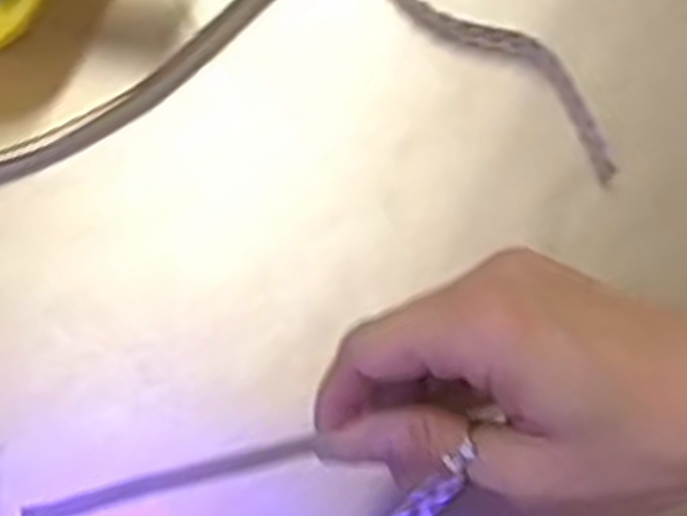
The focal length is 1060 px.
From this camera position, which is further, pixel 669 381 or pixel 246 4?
pixel 246 4

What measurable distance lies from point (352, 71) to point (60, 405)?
0.569 feet

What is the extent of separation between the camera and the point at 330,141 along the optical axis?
1.379 feet

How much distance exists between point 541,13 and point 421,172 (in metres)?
0.083

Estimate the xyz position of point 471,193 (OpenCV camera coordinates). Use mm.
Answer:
(49, -24, 414)

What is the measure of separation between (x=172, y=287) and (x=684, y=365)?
0.654 feet

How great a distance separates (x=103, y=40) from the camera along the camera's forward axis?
43.7cm

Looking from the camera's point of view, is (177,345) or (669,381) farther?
(177,345)

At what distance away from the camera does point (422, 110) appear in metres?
0.423

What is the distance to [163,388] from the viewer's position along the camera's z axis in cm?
39.2

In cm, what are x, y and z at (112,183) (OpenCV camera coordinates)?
(-9.1, -2.9, 41.4)

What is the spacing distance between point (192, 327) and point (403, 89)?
126 mm

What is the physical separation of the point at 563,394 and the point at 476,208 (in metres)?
0.144

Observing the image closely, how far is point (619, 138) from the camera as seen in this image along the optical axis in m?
0.418

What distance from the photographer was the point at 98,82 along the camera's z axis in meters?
0.430

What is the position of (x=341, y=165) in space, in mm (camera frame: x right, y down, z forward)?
(-1, -36, 418)

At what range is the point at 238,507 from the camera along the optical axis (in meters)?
0.378

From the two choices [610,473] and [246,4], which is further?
[246,4]

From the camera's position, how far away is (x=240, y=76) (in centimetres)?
42.7

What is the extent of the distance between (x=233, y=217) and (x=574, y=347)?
17.2 centimetres

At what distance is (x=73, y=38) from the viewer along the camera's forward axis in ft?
1.432
